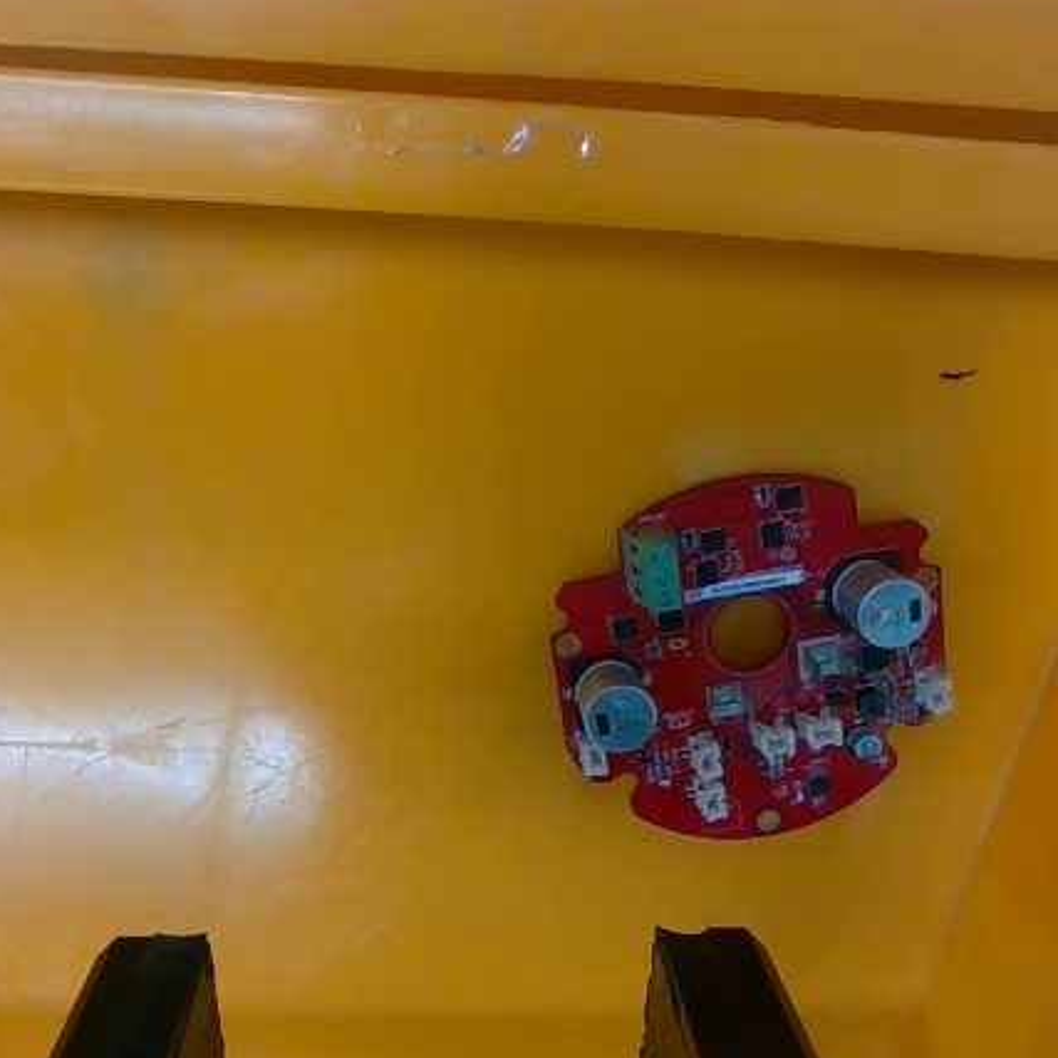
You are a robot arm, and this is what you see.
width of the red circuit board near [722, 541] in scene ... 9.2 centimeters
